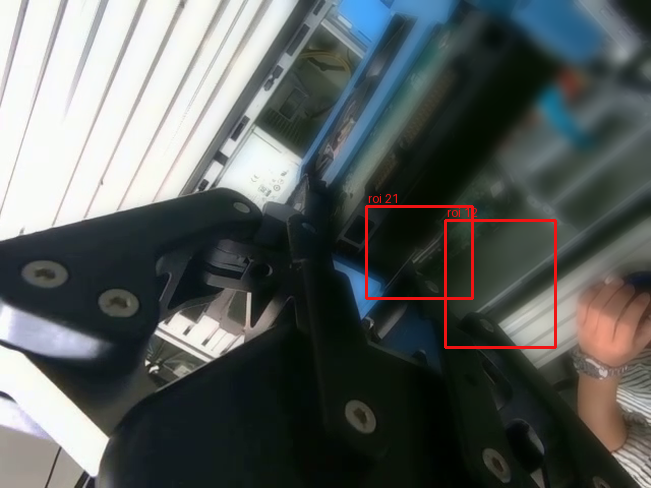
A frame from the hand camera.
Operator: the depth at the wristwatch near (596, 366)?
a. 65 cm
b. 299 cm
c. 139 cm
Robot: a
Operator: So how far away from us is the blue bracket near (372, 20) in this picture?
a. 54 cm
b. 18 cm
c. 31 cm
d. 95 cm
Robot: c
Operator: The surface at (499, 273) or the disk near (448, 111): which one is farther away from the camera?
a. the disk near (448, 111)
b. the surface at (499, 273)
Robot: b
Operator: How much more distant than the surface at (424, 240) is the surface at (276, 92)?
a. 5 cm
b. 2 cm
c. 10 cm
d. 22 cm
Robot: d
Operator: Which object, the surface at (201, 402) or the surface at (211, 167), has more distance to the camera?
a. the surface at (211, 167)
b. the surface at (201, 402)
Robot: a
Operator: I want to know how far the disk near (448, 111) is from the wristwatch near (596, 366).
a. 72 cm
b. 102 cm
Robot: a
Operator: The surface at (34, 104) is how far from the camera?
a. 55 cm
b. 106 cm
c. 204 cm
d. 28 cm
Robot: a
